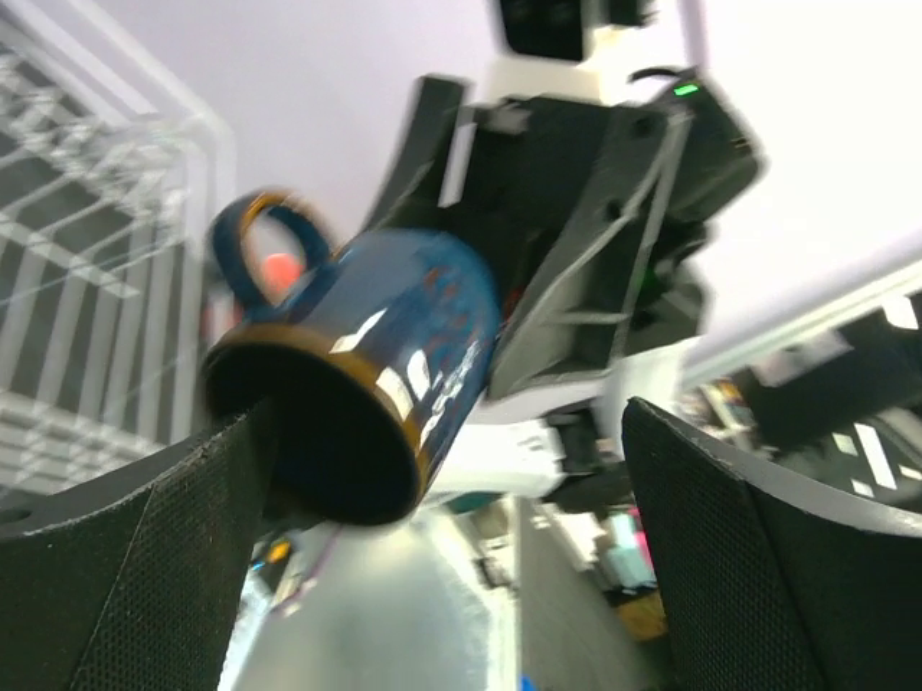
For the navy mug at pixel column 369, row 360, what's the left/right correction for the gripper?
1.6 cm to the left
